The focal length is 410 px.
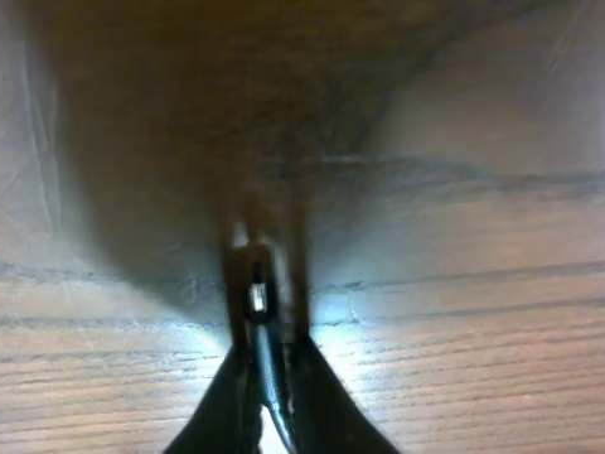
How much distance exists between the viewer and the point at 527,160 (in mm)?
72

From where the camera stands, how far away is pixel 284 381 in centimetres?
9.4

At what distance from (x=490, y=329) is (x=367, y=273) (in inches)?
1.48

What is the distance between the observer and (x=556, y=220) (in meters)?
0.081

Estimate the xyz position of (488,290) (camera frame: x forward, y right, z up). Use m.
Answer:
(0.091, 0.039, -0.014)

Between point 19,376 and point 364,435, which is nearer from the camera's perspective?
point 364,435

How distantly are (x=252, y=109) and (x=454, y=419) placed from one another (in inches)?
4.34

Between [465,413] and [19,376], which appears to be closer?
[19,376]

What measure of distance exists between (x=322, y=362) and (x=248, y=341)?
1.7 centimetres

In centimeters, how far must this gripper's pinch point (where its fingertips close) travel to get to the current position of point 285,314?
1.8

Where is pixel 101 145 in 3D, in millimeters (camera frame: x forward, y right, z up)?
(60, -31, 13)

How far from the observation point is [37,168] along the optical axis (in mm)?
61

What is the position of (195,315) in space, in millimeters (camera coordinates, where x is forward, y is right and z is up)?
(86, -23, -19)

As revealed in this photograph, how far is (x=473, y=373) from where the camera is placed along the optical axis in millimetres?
110

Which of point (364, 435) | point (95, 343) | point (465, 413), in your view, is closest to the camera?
point (364, 435)

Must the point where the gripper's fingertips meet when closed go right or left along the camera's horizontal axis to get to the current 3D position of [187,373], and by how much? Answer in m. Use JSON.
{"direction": "left", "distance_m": 0.018}

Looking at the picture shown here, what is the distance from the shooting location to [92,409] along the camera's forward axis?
10.3 cm

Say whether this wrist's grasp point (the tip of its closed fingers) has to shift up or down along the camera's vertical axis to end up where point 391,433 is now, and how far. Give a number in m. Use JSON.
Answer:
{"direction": "down", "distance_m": 0.027}

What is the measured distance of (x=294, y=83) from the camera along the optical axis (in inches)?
2.32

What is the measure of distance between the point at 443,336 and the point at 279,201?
5.5cm

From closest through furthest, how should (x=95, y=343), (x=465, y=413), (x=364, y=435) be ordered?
(x=364, y=435) → (x=95, y=343) → (x=465, y=413)

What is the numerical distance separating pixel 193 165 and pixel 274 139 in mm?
14

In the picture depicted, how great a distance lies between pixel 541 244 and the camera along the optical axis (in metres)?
0.084

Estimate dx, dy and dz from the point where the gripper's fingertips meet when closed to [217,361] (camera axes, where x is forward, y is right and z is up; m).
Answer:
(0.001, -0.010, 0.002)

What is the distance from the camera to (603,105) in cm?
6.7

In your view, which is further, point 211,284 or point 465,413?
point 465,413
